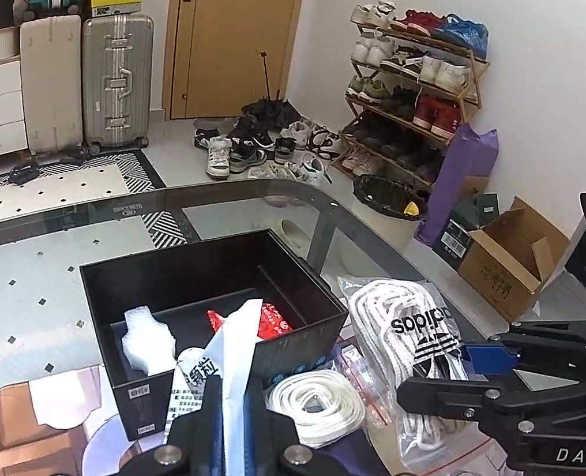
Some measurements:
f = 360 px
[request] Tell me the distance from the viewpoint to the point at 19,221. Use cm. A rough figure will do.
[reply] The depth is 38 cm.
[request] Tell me the distance from the viewpoint to the point at 387,234. Use cm. A rough figure will do.
[reply] The depth is 103 cm.
[request] Tell me the distance from the viewpoint to the point at 336,374. Use cm. A rough figure will do.
[reply] The depth is 28 cm.
[request] Tell me the distance from the viewpoint to the point at 362,0. Use cm. A rough figure will do.
[reply] The depth is 180 cm.
[request] Tell me the distance from the viewpoint to the point at 243,144. Use cm. A rough figure will do.
[reply] The depth is 170 cm.
[request] Tell me the distance from the viewpoint to the point at 13,106. Use cm. A rough figure will do.
[reply] The depth is 120 cm.
